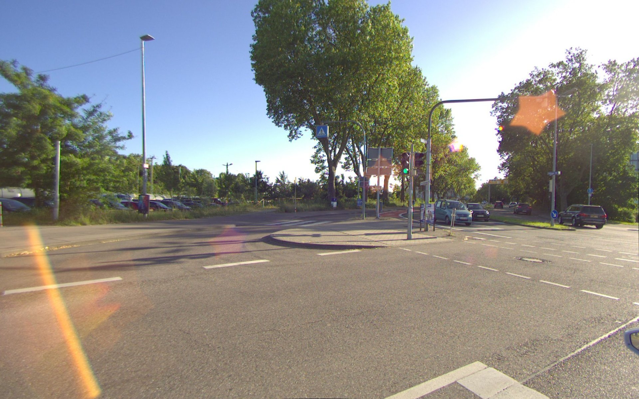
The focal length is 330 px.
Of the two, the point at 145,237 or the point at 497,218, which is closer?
the point at 145,237

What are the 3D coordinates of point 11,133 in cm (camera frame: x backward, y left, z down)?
(-1326, 1256, -266)

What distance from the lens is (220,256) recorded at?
26.3 ft

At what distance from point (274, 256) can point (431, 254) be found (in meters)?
4.24

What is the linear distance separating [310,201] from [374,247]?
24976 mm

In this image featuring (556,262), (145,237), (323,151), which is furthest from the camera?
(323,151)

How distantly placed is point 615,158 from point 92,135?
53845 millimetres

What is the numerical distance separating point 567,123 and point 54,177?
5430cm

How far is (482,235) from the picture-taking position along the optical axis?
14151 mm

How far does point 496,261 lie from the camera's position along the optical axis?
814 centimetres

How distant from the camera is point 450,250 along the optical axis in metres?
9.76

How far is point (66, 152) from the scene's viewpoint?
16429 millimetres

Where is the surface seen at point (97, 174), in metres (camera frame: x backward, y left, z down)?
(-16.48, 11.32, -1.34)

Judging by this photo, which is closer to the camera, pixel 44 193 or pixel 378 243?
pixel 378 243

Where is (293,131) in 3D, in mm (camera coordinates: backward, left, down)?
(-41417, 3596, -8535)

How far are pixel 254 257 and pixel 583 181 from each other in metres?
51.3

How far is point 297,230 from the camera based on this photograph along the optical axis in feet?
41.6

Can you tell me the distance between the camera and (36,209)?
49.2ft

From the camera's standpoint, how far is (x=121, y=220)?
1490 cm

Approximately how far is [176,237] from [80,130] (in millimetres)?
10694

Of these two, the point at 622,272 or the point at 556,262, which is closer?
the point at 622,272

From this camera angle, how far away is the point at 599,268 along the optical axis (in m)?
7.69

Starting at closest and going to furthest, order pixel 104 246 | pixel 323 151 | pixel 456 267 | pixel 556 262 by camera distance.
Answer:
pixel 456 267, pixel 556 262, pixel 104 246, pixel 323 151
